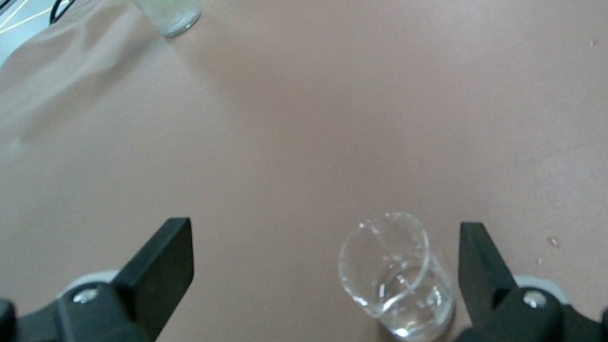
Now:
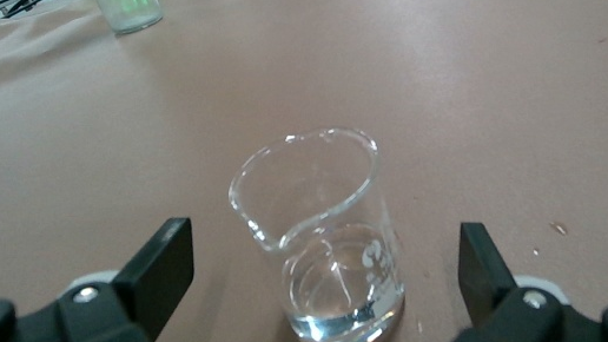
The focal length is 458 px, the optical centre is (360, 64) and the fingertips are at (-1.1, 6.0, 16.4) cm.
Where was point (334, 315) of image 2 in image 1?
[413, 321]
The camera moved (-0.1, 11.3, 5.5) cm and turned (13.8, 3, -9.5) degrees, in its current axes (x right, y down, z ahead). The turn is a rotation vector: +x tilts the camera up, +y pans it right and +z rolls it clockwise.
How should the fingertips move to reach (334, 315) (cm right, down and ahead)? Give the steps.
In image 1: (413, 321)
Lens distortion: small
With the camera's turn undone = (413, 321) rotated by (-13.8, -3, 9.5) degrees = (335, 496)
Shift in y = 496 - 315 = 181 px
Pixels from centre = 496 - 64 = 432 px
Depth = (focal length * move down - pixels from centre * move ahead) / shift = (458 * 11.3 - 432 * 5.5) / 181 = (5175.4 - 2376) / 181 = 2799.4 / 181 = 15.5 cm
Right of the camera = (x - centre x) * depth / focal length = (334 - 360) * 15.5 / 458 = -0.9 cm
Down from the camera = (y - centre y) * depth / focal length = (315 - 64) * 15.5 / 458 = 8.5 cm
Offset = (right, down, depth) - fingertips = (-0.9, 8.5, 15.5) - (-1.1, 6.0, 16.4) = (0.2, 2.5, -0.9) cm
Between the fingers? no
